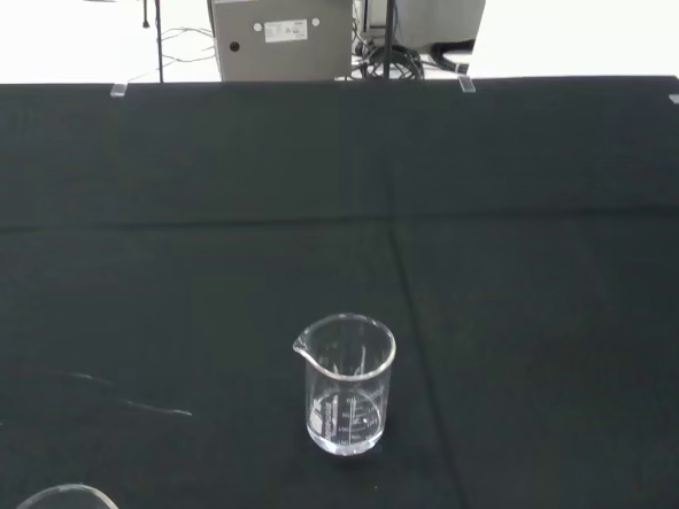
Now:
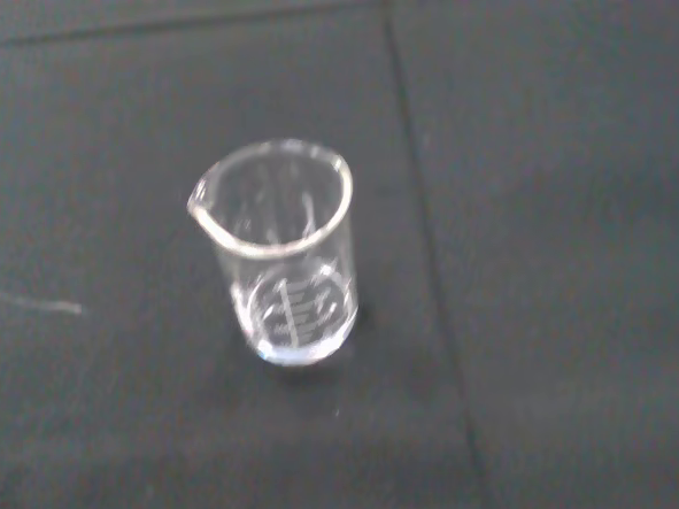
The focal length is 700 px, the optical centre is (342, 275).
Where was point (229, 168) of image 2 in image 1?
[319, 326]
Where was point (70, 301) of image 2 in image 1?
[184, 407]
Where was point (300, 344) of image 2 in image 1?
[351, 442]
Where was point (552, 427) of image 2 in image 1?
[513, 502]
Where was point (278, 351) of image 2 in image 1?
[335, 445]
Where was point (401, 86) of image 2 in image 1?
[403, 271]
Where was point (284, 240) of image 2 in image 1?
[347, 373]
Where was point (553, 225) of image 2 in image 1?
[509, 372]
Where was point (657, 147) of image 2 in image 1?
[573, 325]
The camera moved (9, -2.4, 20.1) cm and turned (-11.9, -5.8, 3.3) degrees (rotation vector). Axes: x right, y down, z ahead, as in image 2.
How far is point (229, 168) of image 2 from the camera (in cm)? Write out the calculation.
Match in image 1: (319, 326)
Lens distortion: small
Without the rotation = (319, 326) rotated by (11.9, 5.8, -3.3) degrees = (389, 179)
Parallax in x = 389 - 229 = 160 px
Pixels from centre = 389 - 342 = 47 px
Depth = (focal length × move right - pixels from centre × move ahead) / parallax = (700 × 9 - 47 × 20.1) / 160 = (6300 - 944.7) / 160 = 5355.3 / 160 = 33.5 cm
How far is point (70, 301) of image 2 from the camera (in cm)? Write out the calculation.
Match in image 1: (184, 407)
Lens distortion: small
Without the rotation = (184, 407) rotated by (11.9, 5.8, -3.3) degrees = (263, 266)
Parallax in x = 263 - 70 = 193 px
Pixels from centre = 263 - 342 = -79 px
Depth = (focal length × move right - pixels from centre × move ahead) / parallax = (700 × 9 - (-79) × 20.1) / 193 = (6300 - (-1587.9)) / 193 = 7887.9 / 193 = 40.9 cm
